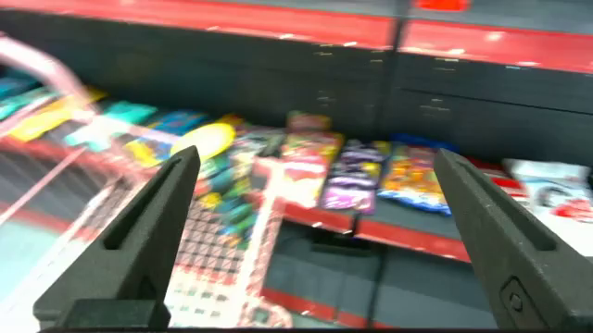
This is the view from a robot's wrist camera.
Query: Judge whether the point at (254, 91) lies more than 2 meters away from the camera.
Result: No.
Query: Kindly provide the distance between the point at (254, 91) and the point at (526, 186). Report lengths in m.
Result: About 0.712 meters.
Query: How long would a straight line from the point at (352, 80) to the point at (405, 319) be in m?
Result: About 0.703 meters.
